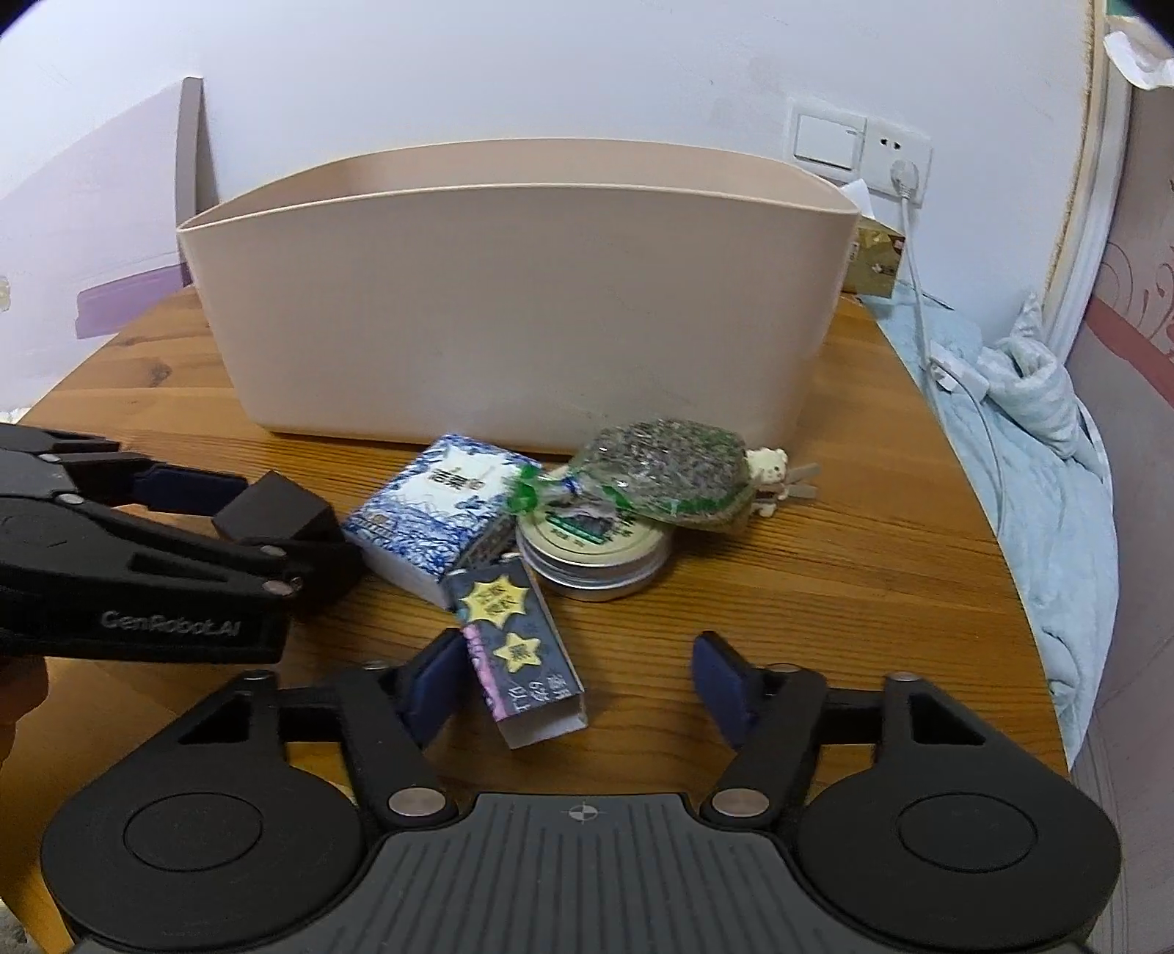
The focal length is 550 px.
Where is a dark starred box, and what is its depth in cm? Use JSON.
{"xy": [527, 677], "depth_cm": 13.6}
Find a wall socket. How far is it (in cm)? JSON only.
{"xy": [886, 140], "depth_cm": 42.9}
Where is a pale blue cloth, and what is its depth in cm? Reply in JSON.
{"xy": [1045, 551], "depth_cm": 30.9}
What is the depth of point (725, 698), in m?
0.10
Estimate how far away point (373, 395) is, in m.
0.21
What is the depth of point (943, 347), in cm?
44.7
